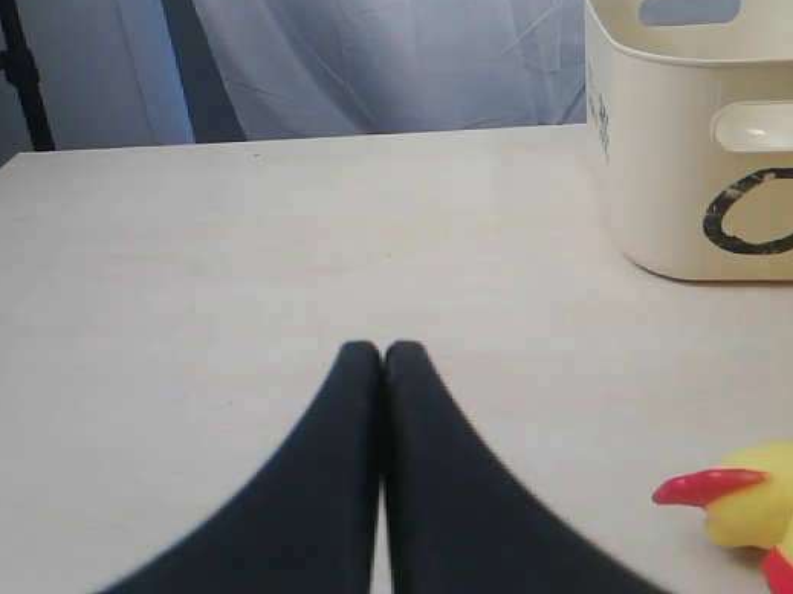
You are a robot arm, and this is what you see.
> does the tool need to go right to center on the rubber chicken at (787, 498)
yes
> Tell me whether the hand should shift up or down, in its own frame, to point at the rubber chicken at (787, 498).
down
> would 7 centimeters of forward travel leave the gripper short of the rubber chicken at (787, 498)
yes
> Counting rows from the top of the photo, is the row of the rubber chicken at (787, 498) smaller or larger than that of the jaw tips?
larger
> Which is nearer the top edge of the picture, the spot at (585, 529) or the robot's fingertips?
the robot's fingertips
